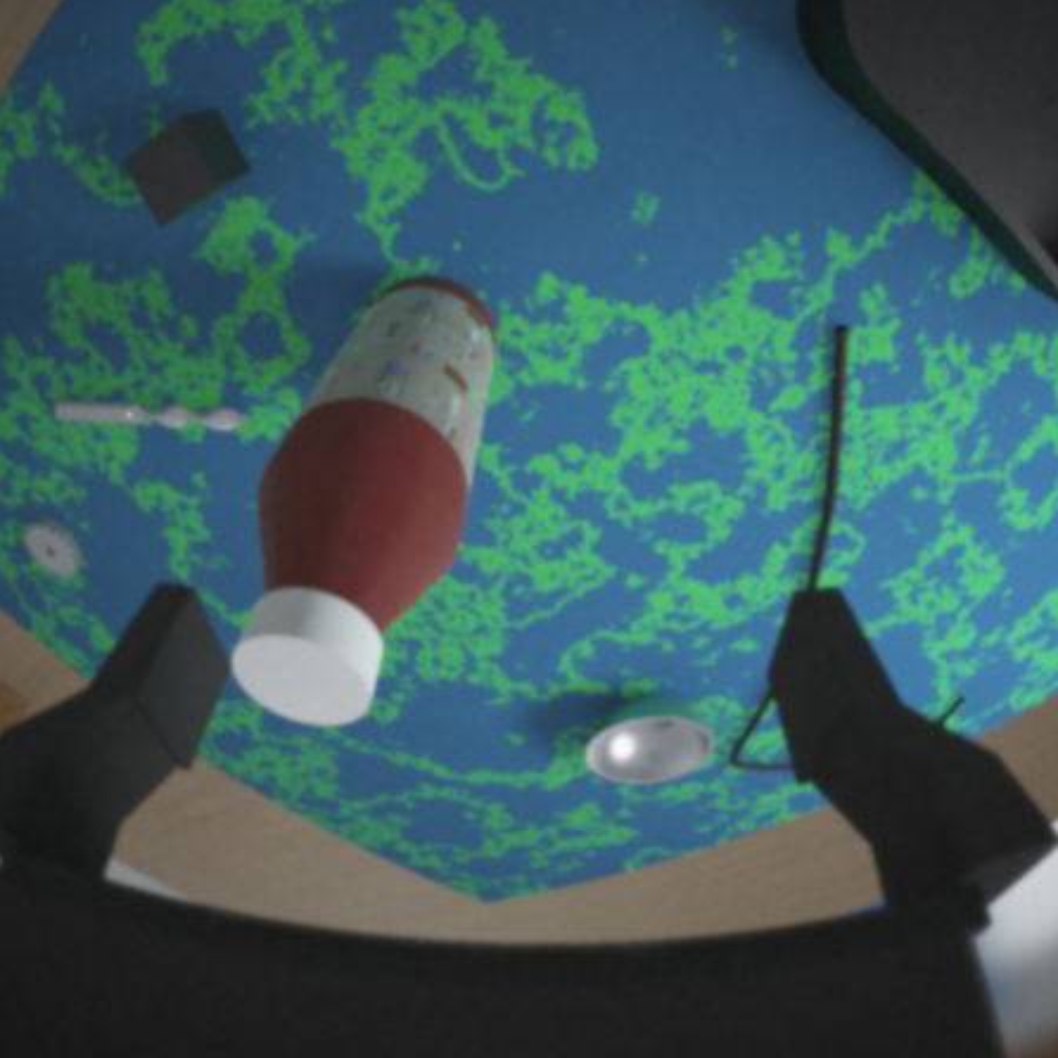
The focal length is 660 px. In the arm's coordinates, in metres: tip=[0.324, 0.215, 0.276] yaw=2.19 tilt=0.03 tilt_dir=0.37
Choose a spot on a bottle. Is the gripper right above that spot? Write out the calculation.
Bottle: pixel (366, 499)
Going straight down, the gripper lands at: (528, 266)
Gap right in the image ≈ -0.032 m
Gap up in the image ≈ -0.012 m
Image right, in the arm's axes = (cos(yaw), sin(yaw)) = (cos(2.19), sin(2.19)) = (-0.580, 0.814)
Image up, in the arm's axes = (-sin(yaw), cos(yaw)) = (-0.814, -0.580)
Move = gap right × image right + gap up × image up = -0.032 × (-0.580, 0.814) + (-0.012) × (-0.814, -0.580) = (0.028, -0.019) m
Target = tip + move = (0.324, 0.215) + (0.028, -0.019) = (0.352, 0.196) m
Distance to move = √(0.028² + (-0.019)²) = 0.034 m
Lined up (within 0.02 m)? 0.034 ≥ 0.02, so no
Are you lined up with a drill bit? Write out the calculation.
Drill bit: pixel (141, 413)
Going straight down, the gripper lands at: (528, 266)
Gap right in the image ≈ -0.188 m
Gap up in the image ≈ -0.057 m
Image right, in the arm's axes = (cos(yaw), sin(yaw)) = (cos(2.19), sin(2.19)) = (-0.580, 0.814)
Image up, in the arm's axes = (-sin(yaw), cos(yaw)) = (-0.814, -0.580)
Move = gap right × image right + gap up × image up = -0.188 × (-0.580, 0.814) + (-0.057) × (-0.814, -0.580) = (0.155, -0.120) m
Target = tip + move = (0.324, 0.215) + (0.155, -0.120) = (0.479, 0.095) m
Distance to move = √(0.155² + (-0.120)²) = 0.196 m
Lined up (within 0.02 m)? 0.196 ≥ 0.02, so no
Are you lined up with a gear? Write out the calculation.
Gear: pixel (53, 546)
Going straight down, the gripper lands at: (528, 266)
Gap right in the image ≈ -0.301 m
Gap up in the image ≈ -0.148 m
Image right, in the arm's axes = (cos(yaw), sin(yaw)) = (cos(2.19), sin(2.19)) = (-0.580, 0.814)
Image up, in the arm's axes = (-sin(yaw), cos(yaw)) = (-0.814, -0.580)
Move = gap right × image right + gap up × image up = -0.301 × (-0.580, 0.814) + (-0.148) × (-0.814, -0.580) = (0.295, -0.159) m
Target = tip + move = (0.324, 0.215) + (0.295, -0.159) = (0.619, 0.056) m
Distance to move = √(0.295² + (-0.159)²) = 0.335 m
Lined up (within 0.02 m)? 0.335 ≥ 0.02, so no
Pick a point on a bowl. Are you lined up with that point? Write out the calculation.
Bowl: pixel (648, 741)
Going straight down, the gripper lands at: (528, 266)
Gap right in the image ≈ 0.075 m
Gap up in the image ≈ -0.314 m
Image right, in the arm's axes = (cos(yaw), sin(yaw)) = (cos(2.19), sin(2.19)) = (-0.580, 0.814)
Image up, in the arm's axes = (-sin(yaw), cos(yaw)) = (-0.814, -0.580)
Move = gap right × image right + gap up × image up = 0.075 × (-0.580, 0.814) + (-0.314) × (-0.814, -0.580) = (0.212, 0.243) m
Target = tip + move = (0.324, 0.215) + (0.212, 0.243) = (0.536, 0.458) m
Distance to move = √(0.212² + 0.243²) = 0.322 m
Lined up (within 0.02 m)? 0.322 ≥ 0.02, so no
